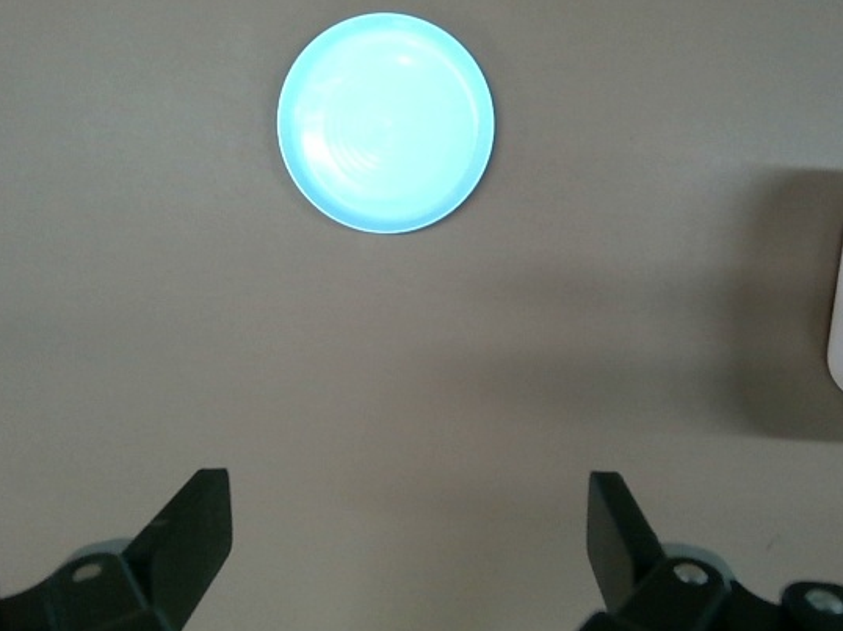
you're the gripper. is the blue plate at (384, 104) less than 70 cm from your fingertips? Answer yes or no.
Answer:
Yes.
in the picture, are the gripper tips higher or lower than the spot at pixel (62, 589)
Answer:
Higher.
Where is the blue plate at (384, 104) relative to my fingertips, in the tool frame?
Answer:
Left 4.5 cm, then up 18.0 cm, then forward 38.4 cm.
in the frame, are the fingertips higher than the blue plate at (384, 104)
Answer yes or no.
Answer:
No.
